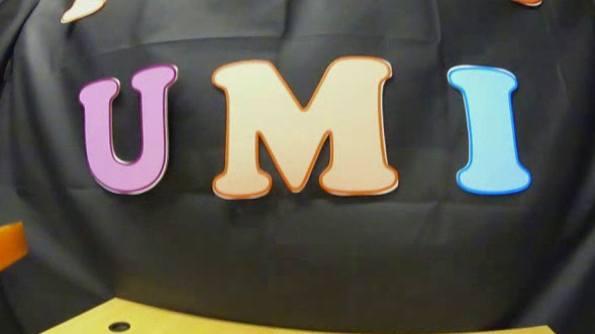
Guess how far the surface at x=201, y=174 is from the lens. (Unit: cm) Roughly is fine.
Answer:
64 cm
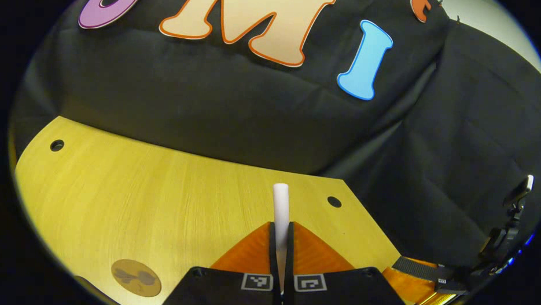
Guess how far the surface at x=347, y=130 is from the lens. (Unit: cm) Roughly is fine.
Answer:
65 cm
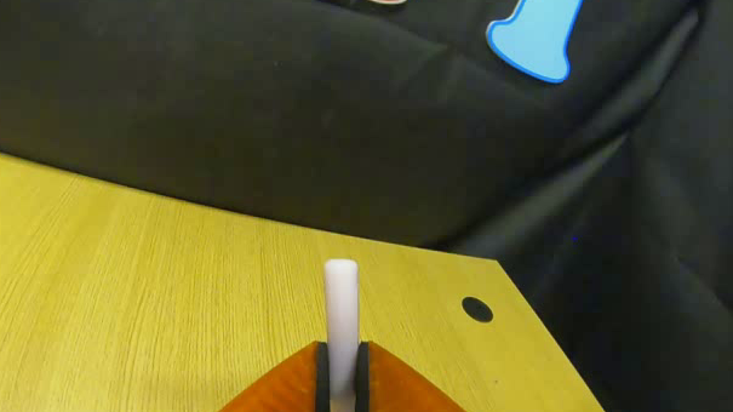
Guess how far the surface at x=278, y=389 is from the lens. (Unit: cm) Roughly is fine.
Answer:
11 cm
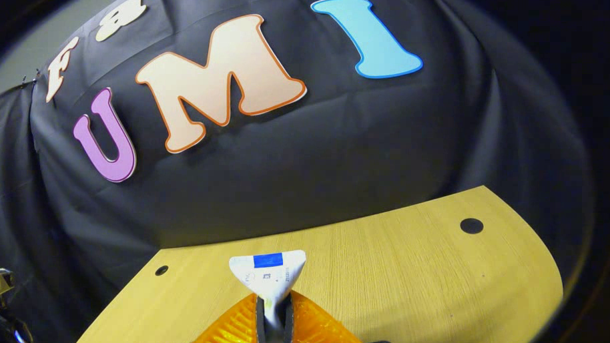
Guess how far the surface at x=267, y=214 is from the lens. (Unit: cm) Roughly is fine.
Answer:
52 cm
